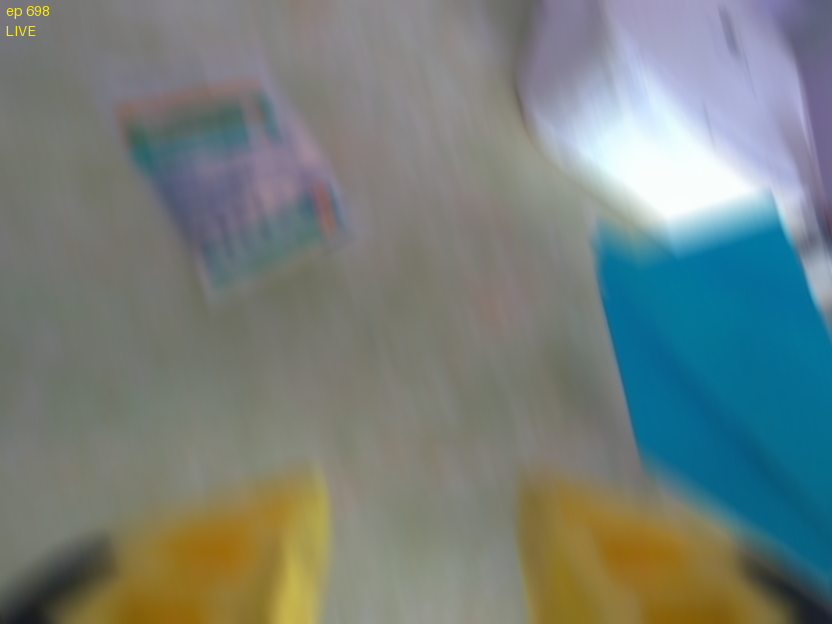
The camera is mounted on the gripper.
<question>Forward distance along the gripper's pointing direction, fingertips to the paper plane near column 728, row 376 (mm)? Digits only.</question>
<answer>113</answer>
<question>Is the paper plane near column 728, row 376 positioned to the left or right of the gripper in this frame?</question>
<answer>right</answer>
